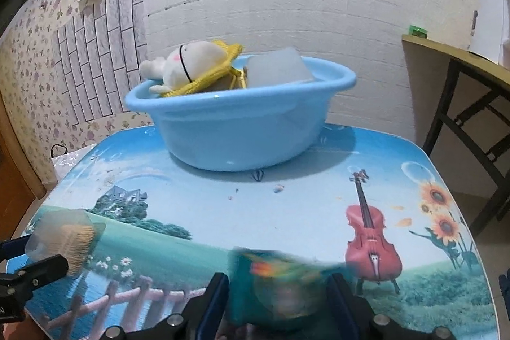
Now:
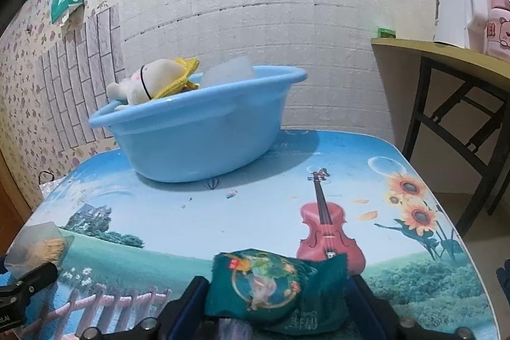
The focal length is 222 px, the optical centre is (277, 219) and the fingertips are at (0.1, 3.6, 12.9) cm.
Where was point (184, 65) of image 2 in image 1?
[226, 49]
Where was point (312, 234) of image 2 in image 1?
[358, 237]
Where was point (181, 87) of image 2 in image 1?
[225, 73]
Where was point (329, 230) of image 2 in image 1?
[372, 234]
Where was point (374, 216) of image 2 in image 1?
[409, 223]
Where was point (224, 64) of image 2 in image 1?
[271, 53]
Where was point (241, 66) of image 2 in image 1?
[293, 61]
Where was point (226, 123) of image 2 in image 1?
[276, 120]
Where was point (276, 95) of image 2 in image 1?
[325, 97]
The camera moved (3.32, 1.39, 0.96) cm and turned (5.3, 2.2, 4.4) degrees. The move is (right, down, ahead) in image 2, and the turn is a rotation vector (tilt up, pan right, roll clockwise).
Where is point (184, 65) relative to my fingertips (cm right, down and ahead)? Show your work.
Same point in image 1: (226, 49)
Lens distortion: too large to triangulate
Depth ~ 20.9 cm
Right of the camera ~ -11.7 cm
Down from the camera ~ -19.1 cm
From the fingertips = (right, down, depth) - fingertips = (-11.7, -19.1, 20.9) - (0.1, 3.6, 12.9) = (-11.8, -22.7, 8.0) cm
Would the fingertips close on that exact spot? no
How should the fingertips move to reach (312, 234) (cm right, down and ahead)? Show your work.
Same point in image 1: (358, 237)
Lens distortion: too large to triangulate
Depth ~ 15.7 cm
Right of the camera = (x - centre x) * depth / focal length = (312 - 277) * 15.7 / 222 = 2.5 cm
Down from the camera = (y - centre y) * depth / focal length = (234 - 219) * 15.7 / 222 = 1.1 cm
From the fingertips = (right, down, depth) - fingertips = (2.5, 1.1, 15.7) - (0.1, 3.6, 12.9) = (2.4, -2.5, 2.8) cm
Would the fingertips close on that exact spot? no
